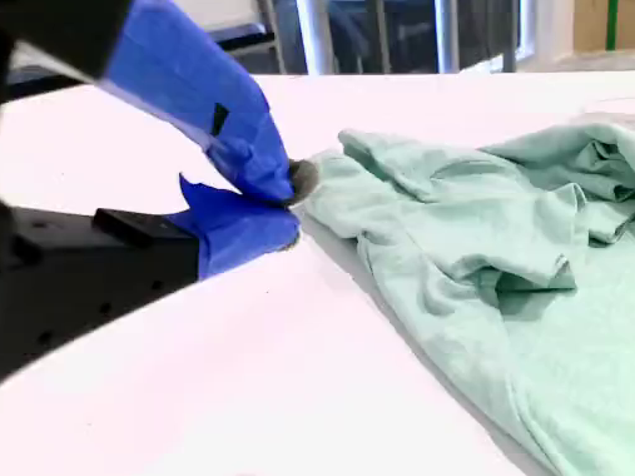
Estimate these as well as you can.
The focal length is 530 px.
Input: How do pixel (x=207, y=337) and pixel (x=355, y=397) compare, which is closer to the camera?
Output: Pixel (x=355, y=397)
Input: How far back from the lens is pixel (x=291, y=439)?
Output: 153 mm
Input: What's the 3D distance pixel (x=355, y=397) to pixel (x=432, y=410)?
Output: 24 mm
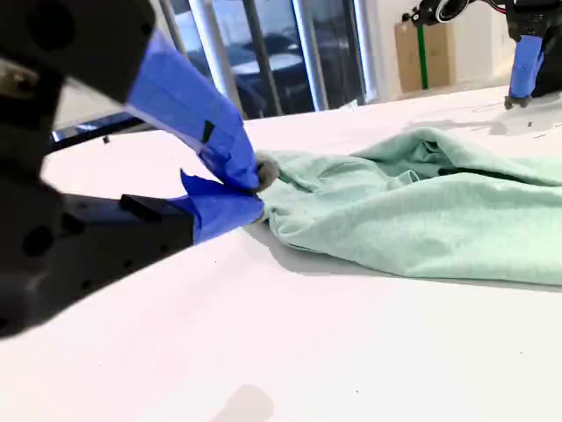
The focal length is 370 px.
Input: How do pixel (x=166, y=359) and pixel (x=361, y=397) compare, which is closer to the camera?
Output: Pixel (x=361, y=397)
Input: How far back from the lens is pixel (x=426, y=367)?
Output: 132 mm
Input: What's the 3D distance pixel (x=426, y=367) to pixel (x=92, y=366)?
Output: 140 mm
